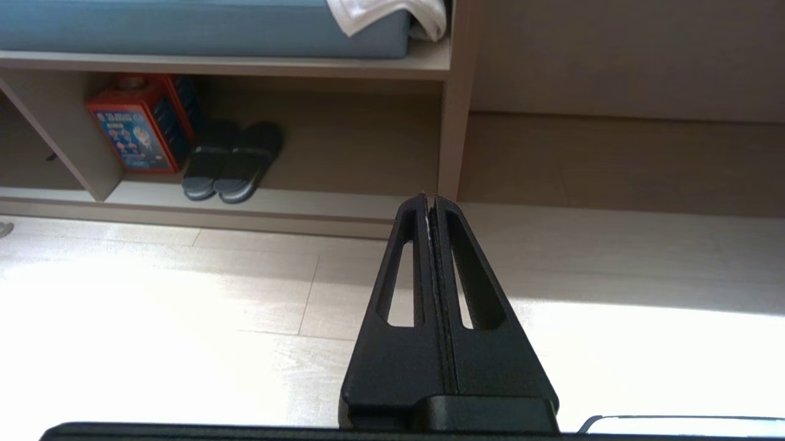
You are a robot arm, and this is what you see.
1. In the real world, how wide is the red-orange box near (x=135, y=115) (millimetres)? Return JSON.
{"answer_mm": 163}
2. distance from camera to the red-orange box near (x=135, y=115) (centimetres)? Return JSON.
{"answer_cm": 86.9}
